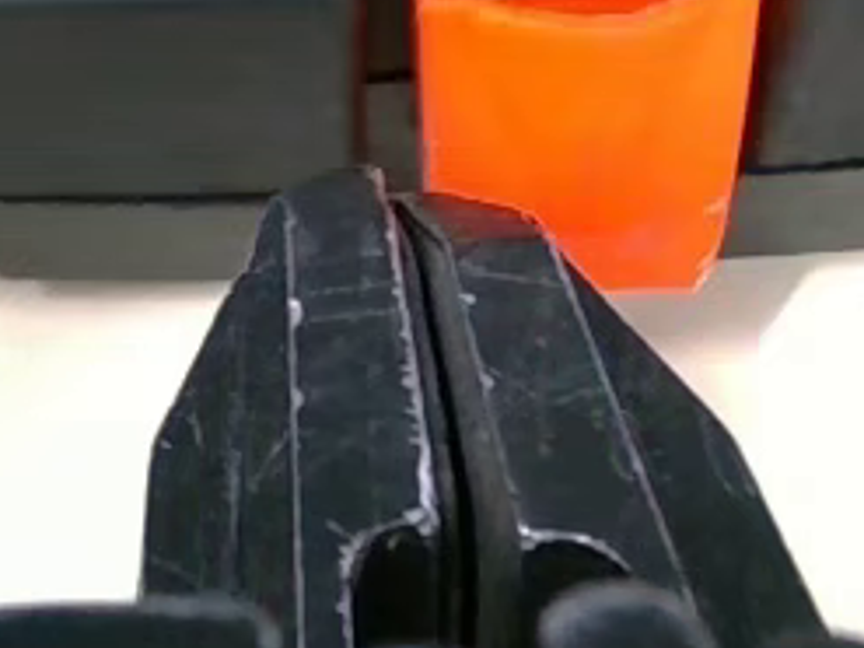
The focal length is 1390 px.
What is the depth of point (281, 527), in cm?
6.6
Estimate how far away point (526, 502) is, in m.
0.07
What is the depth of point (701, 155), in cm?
12.5
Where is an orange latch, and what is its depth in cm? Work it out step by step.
Location: (585, 106)
Opposite edges: (420, 120), (745, 104)
Apparent span = √((745 − 420)² + (120 − 104)²) = 325 px
Physical span ≈ 2.9 cm
Depth = focal length × physical span ÷ apparent span = 1390 × 2.9 ÷ 325 = 12.4 cm
